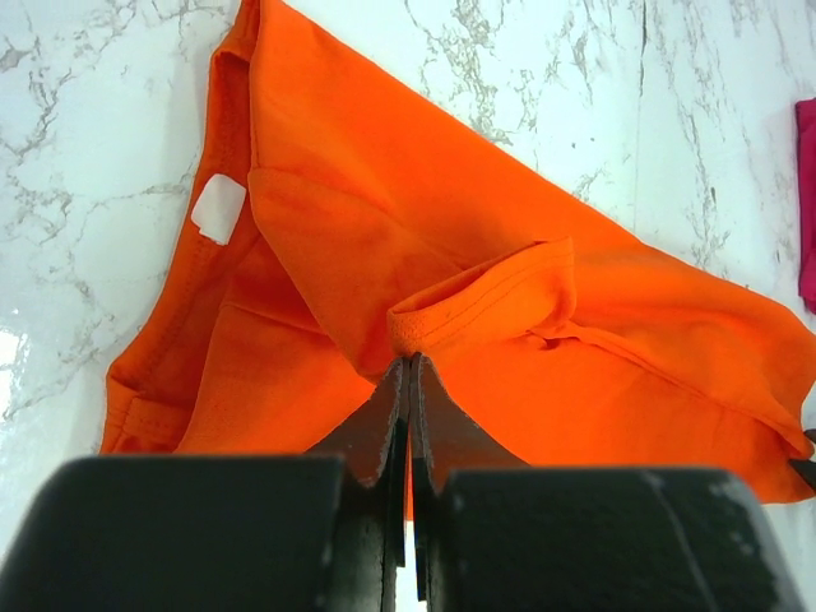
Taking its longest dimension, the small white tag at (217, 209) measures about 2.6 cm.
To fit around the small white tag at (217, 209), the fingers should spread 1.7 cm.
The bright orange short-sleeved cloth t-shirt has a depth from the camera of 22.3 cm.
